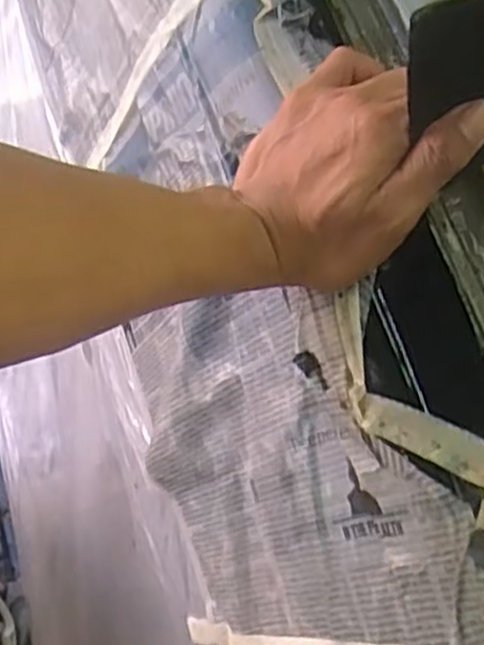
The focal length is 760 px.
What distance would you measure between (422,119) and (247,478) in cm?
24.0

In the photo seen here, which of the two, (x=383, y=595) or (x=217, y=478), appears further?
(x=217, y=478)

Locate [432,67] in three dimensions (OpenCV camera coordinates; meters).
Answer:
(0.076, -0.103, 0.308)

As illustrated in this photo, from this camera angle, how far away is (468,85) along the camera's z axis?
32.2 centimetres

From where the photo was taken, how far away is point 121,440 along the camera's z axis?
23.37 inches

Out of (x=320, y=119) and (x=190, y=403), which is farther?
(x=190, y=403)

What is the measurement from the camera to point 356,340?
1.252ft

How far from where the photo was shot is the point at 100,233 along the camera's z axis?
0.942 feet

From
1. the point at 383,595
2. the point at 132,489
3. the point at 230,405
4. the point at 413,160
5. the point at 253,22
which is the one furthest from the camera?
the point at 132,489

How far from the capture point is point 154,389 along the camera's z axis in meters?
0.54

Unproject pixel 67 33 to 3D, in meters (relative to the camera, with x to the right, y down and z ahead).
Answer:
(-0.141, -0.233, 0.592)

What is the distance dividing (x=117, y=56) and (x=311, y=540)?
1.171 ft

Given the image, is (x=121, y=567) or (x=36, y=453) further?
(x=36, y=453)

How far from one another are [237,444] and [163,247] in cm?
19.0

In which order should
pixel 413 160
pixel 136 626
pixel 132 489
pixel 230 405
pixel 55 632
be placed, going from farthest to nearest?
pixel 55 632
pixel 136 626
pixel 132 489
pixel 230 405
pixel 413 160

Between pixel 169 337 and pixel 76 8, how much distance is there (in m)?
0.28

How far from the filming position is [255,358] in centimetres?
43.6

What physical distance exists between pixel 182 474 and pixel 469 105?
29.9 centimetres

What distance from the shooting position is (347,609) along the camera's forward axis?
0.40m

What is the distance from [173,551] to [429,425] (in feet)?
0.88

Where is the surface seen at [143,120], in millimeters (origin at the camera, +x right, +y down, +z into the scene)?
(-67, -137, 503)

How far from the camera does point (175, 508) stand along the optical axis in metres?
0.54

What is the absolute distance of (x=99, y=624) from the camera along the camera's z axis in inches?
28.61
